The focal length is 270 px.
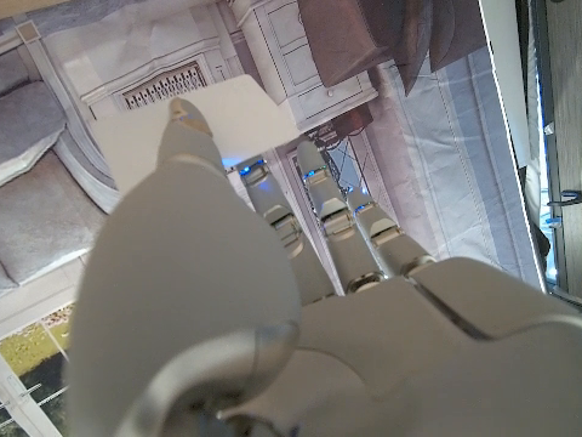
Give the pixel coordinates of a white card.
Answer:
[212,120]

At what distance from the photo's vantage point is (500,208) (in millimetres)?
626

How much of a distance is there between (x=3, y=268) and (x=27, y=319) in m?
0.09

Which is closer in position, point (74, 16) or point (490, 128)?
point (74, 16)

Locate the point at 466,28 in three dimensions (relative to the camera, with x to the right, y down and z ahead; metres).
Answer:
(0.346, -0.345, 0.555)

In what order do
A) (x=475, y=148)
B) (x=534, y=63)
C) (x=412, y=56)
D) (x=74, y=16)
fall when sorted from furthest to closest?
(x=534, y=63) > (x=475, y=148) > (x=412, y=56) > (x=74, y=16)

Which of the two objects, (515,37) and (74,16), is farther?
(515,37)

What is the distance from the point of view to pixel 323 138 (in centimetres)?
53.7

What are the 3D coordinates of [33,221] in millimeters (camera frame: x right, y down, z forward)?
(-449, 5, 457)

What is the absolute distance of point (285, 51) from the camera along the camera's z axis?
0.51m

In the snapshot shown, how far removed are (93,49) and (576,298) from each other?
225.8 centimetres

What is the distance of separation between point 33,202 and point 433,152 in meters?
0.76

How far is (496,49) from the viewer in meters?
1.37

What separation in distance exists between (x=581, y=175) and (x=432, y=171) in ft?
4.32

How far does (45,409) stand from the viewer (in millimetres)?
471

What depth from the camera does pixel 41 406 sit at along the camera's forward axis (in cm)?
47.0

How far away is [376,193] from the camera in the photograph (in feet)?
1.86

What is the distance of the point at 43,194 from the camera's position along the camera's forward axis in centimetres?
46.0
